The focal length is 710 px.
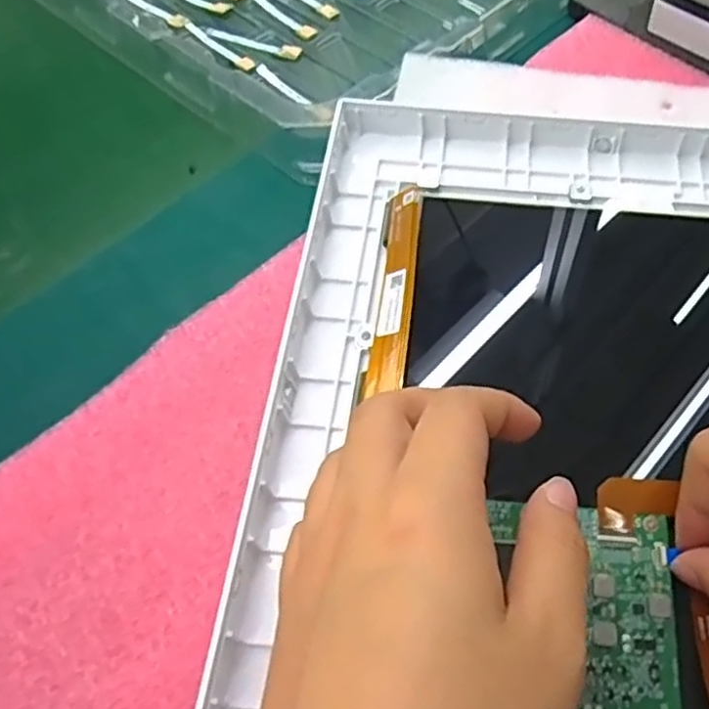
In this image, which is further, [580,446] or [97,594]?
[580,446]

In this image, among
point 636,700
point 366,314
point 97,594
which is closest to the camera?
point 636,700

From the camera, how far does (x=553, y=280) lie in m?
0.93

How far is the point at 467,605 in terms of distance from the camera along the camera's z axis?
14.2cm

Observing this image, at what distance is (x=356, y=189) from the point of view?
1.086ft

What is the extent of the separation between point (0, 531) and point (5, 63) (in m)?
0.69

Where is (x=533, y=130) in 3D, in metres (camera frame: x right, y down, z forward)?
(0.086, -0.105, 0.329)

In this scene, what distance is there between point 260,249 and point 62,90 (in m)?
0.62

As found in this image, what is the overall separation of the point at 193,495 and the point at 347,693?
0.15 meters

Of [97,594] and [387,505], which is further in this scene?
[97,594]

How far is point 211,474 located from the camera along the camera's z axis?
279mm

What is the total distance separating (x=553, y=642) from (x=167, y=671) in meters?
0.15

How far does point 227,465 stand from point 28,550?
0.243ft

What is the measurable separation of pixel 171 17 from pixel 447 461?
399 mm

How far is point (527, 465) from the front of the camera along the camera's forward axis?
4.332ft

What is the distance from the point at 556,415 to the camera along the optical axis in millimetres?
1267

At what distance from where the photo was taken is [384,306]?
287 millimetres

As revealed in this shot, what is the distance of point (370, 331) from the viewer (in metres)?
0.28

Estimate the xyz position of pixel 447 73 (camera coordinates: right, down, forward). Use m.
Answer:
(0.051, -0.144, 0.369)

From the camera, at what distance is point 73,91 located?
34.14 inches

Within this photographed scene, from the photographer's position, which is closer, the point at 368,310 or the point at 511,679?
the point at 511,679

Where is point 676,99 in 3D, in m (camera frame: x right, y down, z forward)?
(0.166, -0.131, 0.347)

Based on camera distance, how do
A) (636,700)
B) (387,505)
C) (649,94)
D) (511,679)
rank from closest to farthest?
(511,679)
(387,505)
(636,700)
(649,94)
